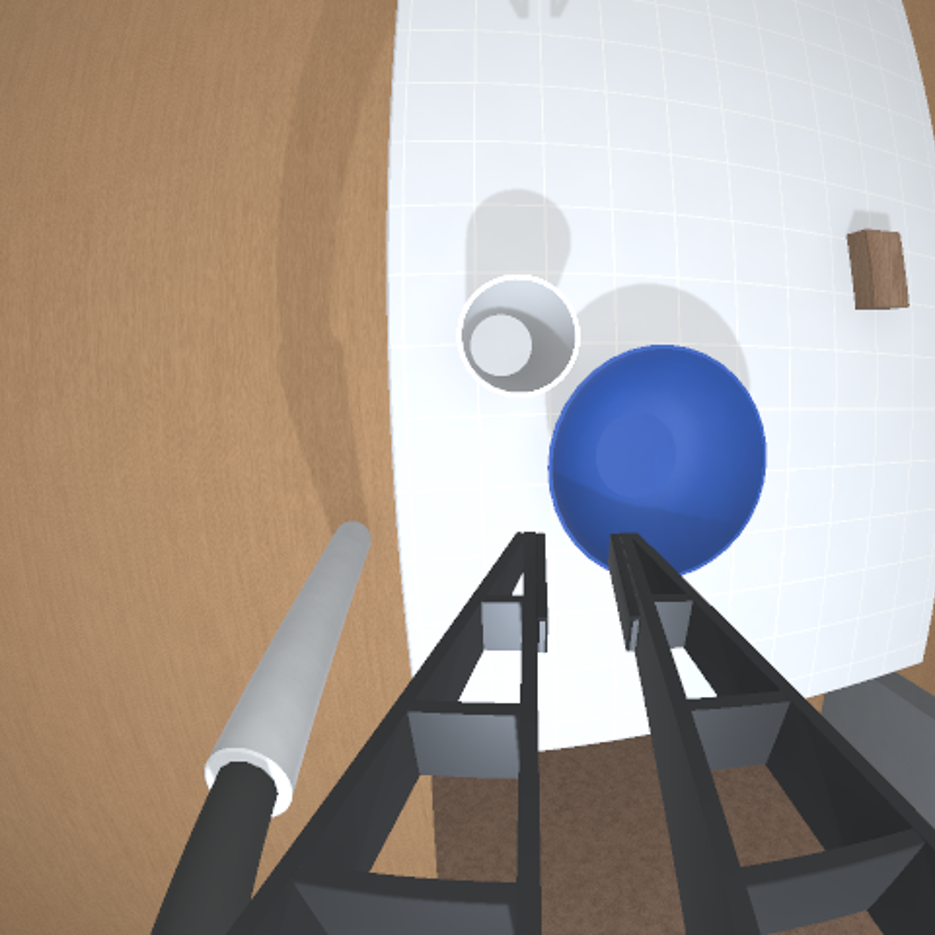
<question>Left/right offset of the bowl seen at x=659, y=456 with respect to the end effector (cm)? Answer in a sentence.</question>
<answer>The arm's lateral step to align the jaws with the bowl seen at x=659, y=456 is 9.8 cm right.</answer>
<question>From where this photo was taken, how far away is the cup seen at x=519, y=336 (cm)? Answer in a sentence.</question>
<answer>Along the camera's viewing axis, the cup seen at x=519, y=336 is 45.6 cm out.</answer>
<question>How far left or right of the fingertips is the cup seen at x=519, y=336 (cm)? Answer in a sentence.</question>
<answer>Measured left/right from the fingertips, the cup seen at x=519, y=336 sits 2.0 cm left.</answer>
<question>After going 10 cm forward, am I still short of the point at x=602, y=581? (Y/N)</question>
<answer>Y</answer>
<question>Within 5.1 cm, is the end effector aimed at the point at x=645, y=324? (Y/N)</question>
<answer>N</answer>
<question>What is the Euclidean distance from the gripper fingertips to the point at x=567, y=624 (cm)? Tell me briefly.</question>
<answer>Distance from the fingertips to the point at x=567, y=624: 39.9 cm.</answer>
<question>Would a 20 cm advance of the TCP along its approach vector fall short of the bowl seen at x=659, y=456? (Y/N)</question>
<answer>Y</answer>
